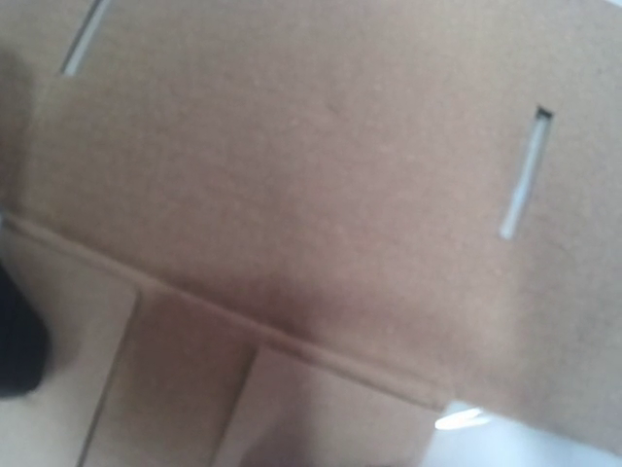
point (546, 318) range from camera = 8.9 centimeters.
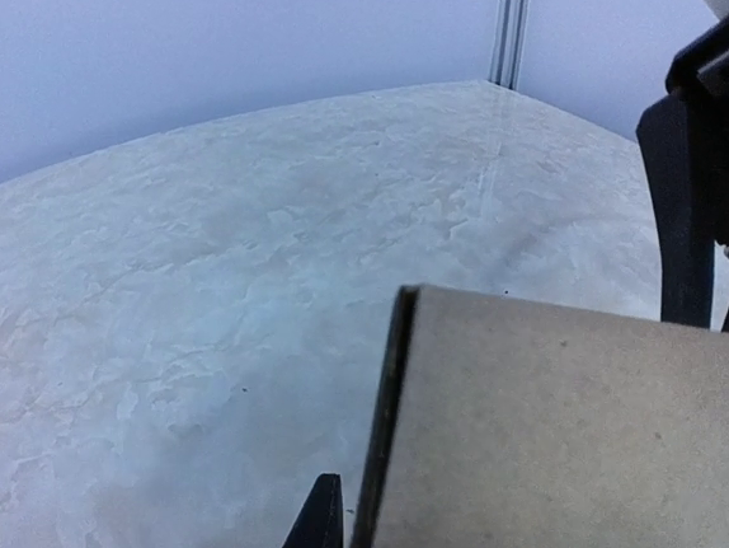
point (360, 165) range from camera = 32.0 centimeters.
